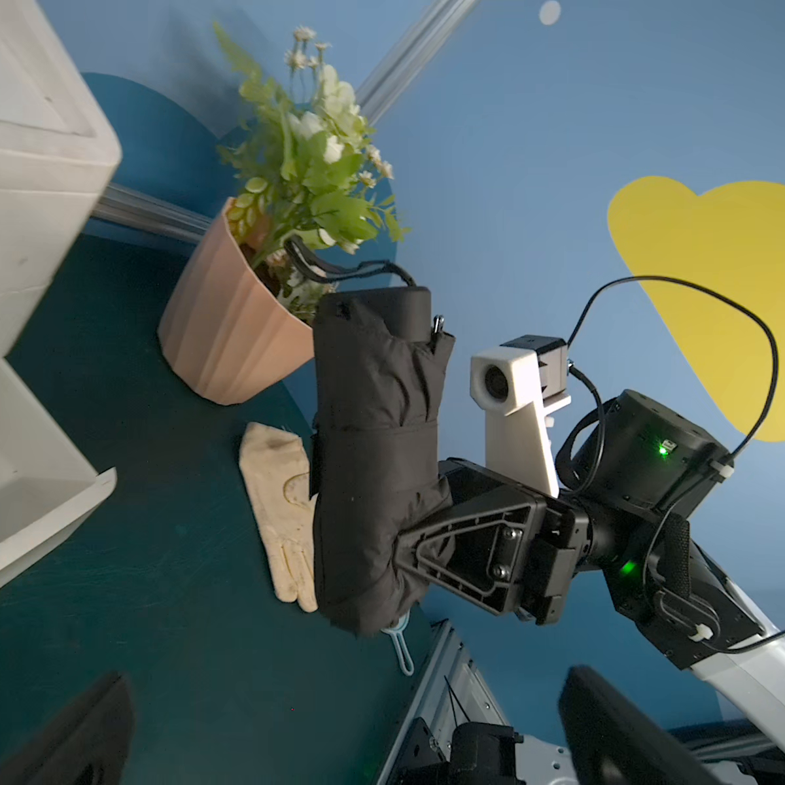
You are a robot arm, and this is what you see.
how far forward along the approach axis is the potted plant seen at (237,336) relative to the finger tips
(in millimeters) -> About 410 mm
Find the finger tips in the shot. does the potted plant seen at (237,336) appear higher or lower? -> Higher
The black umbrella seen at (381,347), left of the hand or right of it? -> Right
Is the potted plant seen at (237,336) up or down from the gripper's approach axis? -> Down
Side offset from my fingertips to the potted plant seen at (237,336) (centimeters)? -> 12.6 cm left
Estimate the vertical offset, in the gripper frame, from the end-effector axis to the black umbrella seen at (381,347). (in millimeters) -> 25 mm up
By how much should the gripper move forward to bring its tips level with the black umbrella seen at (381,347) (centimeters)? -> About 12.5 cm
